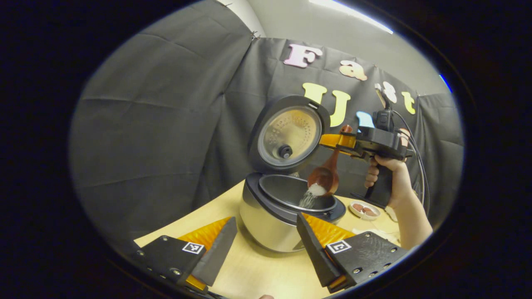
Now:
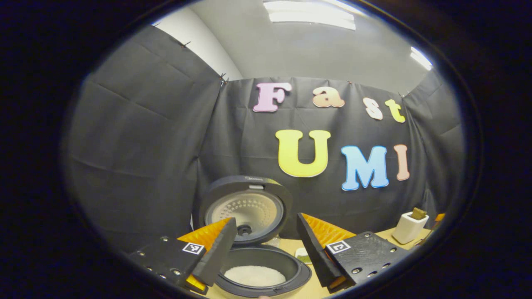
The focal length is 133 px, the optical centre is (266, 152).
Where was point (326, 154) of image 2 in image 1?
[344, 111]
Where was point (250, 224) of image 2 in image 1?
[291, 144]
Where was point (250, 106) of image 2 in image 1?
[281, 59]
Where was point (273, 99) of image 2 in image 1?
[304, 58]
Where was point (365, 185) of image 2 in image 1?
hidden
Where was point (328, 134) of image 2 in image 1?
[348, 97]
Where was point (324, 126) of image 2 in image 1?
[346, 90]
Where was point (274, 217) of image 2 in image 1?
[310, 143]
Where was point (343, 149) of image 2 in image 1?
[358, 113]
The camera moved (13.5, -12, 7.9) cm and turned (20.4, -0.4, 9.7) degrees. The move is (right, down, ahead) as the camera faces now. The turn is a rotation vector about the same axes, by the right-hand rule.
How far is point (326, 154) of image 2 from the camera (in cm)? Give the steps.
Same point in image 1: (344, 111)
Lens distortion: too large to triangulate
Depth ~ 75.5 cm
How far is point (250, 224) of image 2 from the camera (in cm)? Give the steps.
Same point in image 1: (291, 144)
Lens distortion: too large to triangulate
Depth ~ 32.9 cm
